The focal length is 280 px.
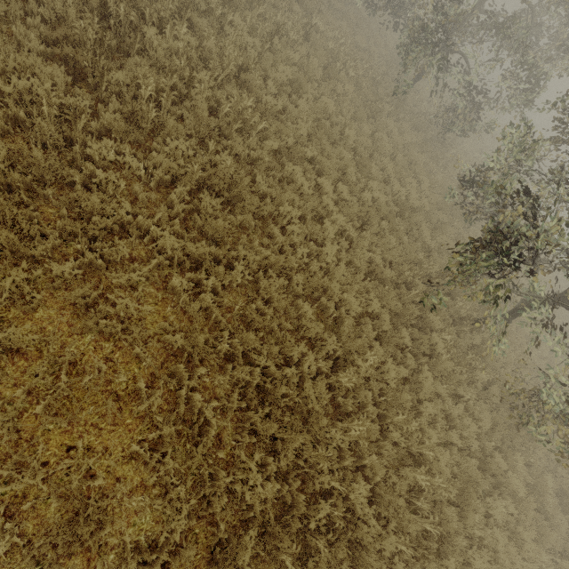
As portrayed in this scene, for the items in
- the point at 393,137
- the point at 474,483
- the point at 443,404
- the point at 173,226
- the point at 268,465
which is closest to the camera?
the point at 268,465

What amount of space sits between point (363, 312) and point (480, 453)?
508cm

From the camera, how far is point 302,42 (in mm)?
11188

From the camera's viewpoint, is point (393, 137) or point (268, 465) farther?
point (393, 137)

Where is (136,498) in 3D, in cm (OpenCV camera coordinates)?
(-192, 277, 369)

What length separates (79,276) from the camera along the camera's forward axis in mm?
4285

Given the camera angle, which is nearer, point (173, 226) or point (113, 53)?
point (173, 226)

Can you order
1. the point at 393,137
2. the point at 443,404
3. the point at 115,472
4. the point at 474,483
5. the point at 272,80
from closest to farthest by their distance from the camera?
1. the point at 115,472
2. the point at 474,483
3. the point at 443,404
4. the point at 272,80
5. the point at 393,137

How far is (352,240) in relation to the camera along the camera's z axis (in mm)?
8836

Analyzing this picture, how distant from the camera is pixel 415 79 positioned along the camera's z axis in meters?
16.3

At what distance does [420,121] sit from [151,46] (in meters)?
14.9

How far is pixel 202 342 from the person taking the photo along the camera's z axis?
4504mm

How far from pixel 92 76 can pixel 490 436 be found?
13575 millimetres

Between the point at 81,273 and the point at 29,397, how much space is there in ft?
6.17

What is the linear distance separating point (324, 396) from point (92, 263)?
4825 mm

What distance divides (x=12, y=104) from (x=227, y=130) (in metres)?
4.09

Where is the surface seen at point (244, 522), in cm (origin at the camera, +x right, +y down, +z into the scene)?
(-64, 375, 448)

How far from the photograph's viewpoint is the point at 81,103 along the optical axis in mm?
5191

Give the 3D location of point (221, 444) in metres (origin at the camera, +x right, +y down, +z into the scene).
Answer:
(-1.04, 2.66, 4.72)

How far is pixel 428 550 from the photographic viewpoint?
539 cm

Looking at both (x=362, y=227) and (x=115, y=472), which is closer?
(x=115, y=472)

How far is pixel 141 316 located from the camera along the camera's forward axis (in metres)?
4.79

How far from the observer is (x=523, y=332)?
41.0ft
